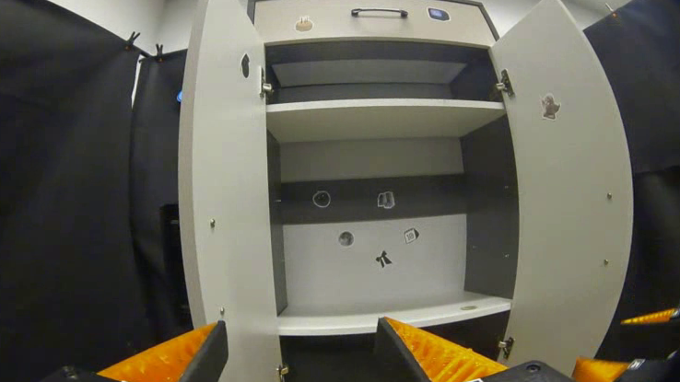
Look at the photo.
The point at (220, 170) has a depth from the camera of 27.2 cm.
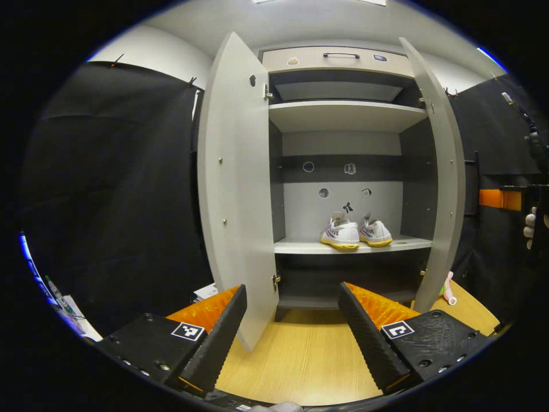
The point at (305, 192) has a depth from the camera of 71.1 cm.
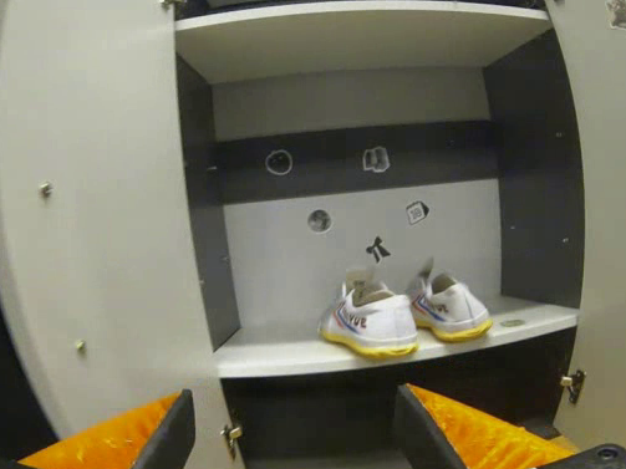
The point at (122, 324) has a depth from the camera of 23.4 cm.
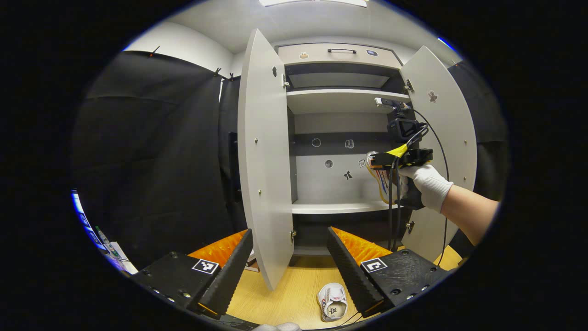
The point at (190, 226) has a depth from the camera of 69.2 cm.
